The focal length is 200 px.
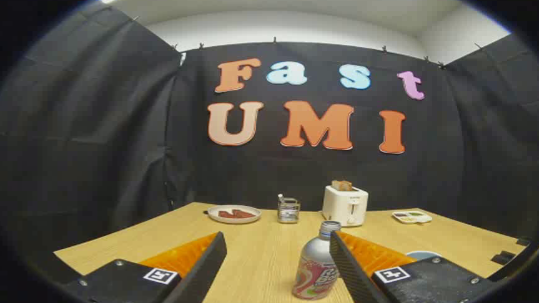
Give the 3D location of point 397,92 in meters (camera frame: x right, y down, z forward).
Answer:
(0.641, -0.354, 0.850)

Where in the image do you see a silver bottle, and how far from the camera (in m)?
(316,268), 0.227 m

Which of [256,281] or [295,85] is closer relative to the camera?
[256,281]

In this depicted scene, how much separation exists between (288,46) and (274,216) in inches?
37.55

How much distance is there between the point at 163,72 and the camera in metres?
0.950

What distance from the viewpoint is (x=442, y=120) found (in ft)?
2.626

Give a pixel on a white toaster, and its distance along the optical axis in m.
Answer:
(344, 206), 0.647 m

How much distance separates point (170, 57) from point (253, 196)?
40.07 inches

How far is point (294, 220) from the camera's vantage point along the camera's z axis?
68.1 cm

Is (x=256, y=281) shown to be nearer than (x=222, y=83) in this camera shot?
Yes

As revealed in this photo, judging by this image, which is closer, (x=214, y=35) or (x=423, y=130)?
(x=423, y=130)

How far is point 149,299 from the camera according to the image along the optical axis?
0.049 m

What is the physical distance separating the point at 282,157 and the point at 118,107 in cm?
79.8

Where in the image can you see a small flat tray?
(411,217)

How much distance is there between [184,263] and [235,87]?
3.222ft

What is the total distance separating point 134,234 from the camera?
0.487 metres

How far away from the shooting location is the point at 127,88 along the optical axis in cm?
74.4

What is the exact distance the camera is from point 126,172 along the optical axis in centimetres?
78.8

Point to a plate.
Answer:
(234, 213)

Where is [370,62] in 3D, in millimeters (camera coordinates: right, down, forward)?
(517, -537, 883)

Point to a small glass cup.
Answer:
(288, 210)

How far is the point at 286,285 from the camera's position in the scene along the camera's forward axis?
288 millimetres

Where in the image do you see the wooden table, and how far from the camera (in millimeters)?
[255, 281], 306 millimeters
